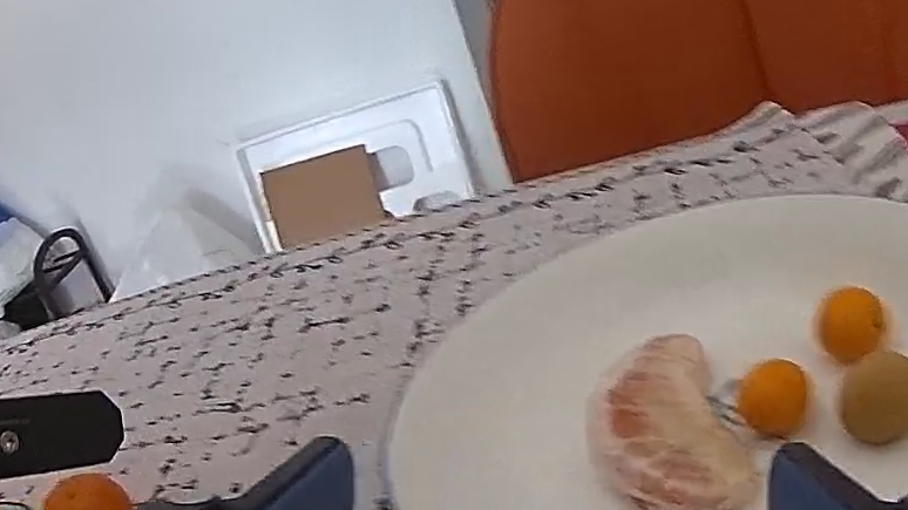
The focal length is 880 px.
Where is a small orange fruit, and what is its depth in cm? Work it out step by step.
Pixel: (776, 393)
Edge pixels: (761, 433), (785, 359)
Span in the image = √((785 − 761)² + (433 − 359)²) = 78 px
Physical span ≈ 2.4 cm
Depth = focal length × physical span ÷ span in the image = 880 × 2.4 ÷ 78 = 27.1 cm
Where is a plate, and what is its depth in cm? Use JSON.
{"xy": [495, 488], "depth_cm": 26.6}
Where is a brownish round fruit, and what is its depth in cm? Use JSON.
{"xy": [880, 399], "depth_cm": 23.7}
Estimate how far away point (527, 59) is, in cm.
69.0
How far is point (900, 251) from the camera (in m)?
0.288
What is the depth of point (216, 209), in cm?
182.7
